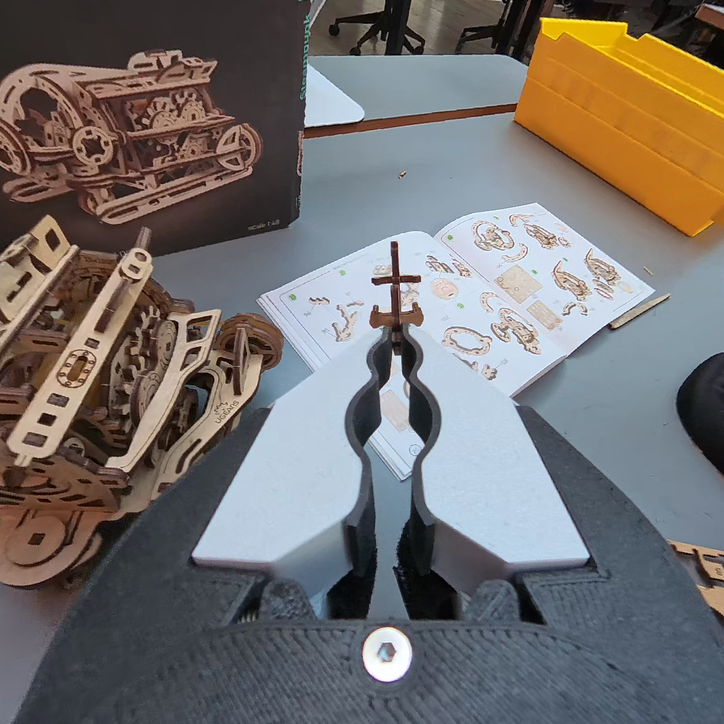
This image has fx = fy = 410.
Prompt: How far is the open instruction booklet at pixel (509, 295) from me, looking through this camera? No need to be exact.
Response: 30 centimeters.

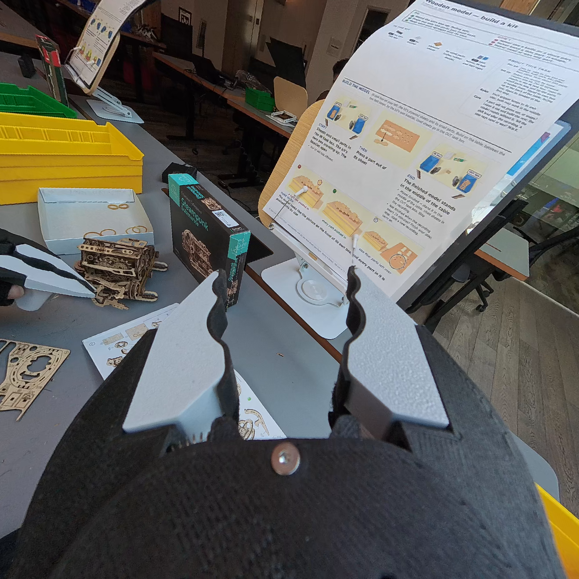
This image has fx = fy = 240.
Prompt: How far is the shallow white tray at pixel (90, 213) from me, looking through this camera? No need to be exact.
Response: 54 centimeters.

